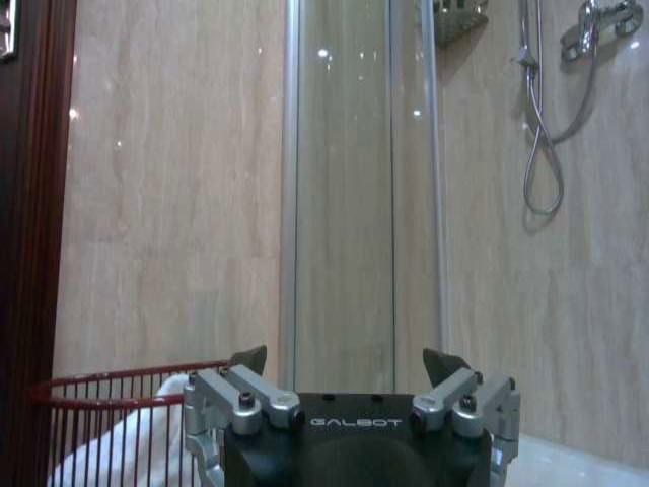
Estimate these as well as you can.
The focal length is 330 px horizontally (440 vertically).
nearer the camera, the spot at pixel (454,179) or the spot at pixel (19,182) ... The spot at pixel (19,182)
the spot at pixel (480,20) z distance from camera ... 1.39 m
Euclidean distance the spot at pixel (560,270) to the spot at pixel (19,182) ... 1.48 m
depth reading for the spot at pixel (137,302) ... 0.70 m
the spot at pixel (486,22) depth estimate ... 1.37 m
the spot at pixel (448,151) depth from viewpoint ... 1.40 m
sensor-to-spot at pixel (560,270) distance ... 1.13 m
